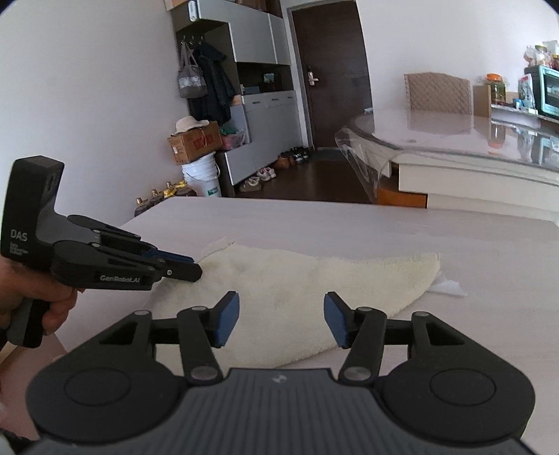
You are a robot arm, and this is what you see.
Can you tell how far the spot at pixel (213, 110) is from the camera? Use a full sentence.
From the look of it, the spot at pixel (213, 110) is 2.12 m from the camera.
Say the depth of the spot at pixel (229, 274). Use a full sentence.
From where the picture was taken, the spot at pixel (229, 274) is about 0.27 m away.
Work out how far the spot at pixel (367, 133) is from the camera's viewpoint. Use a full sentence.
Looking through the camera, the spot at pixel (367, 133) is about 0.41 m away.
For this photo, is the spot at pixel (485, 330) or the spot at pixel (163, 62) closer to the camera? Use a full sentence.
When the spot at pixel (485, 330) and the spot at pixel (163, 62) are compared by distance to the camera, the closer is the spot at pixel (485, 330).
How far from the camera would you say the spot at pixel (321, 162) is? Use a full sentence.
The spot at pixel (321, 162) lies at roughly 2.92 m from the camera.
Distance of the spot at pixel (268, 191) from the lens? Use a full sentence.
The camera sees the spot at pixel (268, 191) at a depth of 2.32 m.
